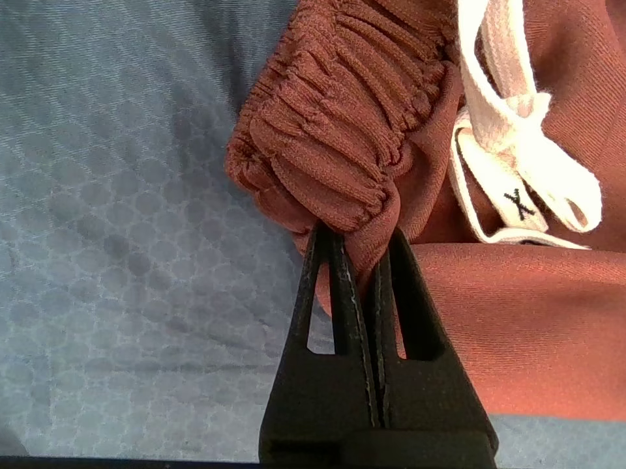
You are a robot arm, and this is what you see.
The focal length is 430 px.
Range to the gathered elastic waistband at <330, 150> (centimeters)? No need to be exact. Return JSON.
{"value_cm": 11}
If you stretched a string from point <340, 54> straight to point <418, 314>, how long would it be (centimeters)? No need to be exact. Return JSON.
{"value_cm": 7}
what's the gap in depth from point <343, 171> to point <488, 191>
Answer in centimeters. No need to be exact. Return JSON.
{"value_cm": 3}
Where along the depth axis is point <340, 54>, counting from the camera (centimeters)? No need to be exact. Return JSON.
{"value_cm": 11}
